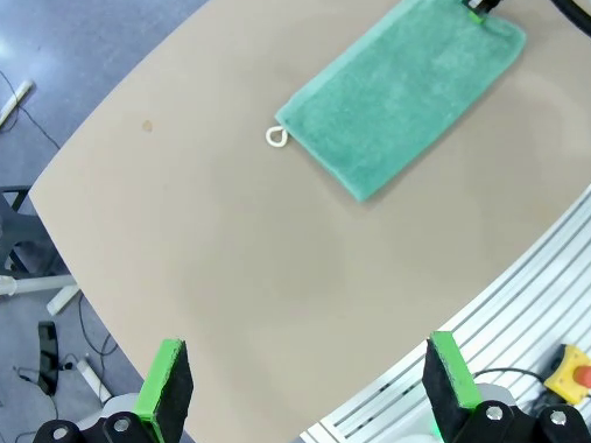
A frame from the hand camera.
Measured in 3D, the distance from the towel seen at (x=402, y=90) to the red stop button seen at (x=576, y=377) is 0.521 m.
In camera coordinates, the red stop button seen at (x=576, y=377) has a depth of 0.535 m.
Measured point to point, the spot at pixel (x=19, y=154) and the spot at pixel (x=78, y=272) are 1.558 m apart.
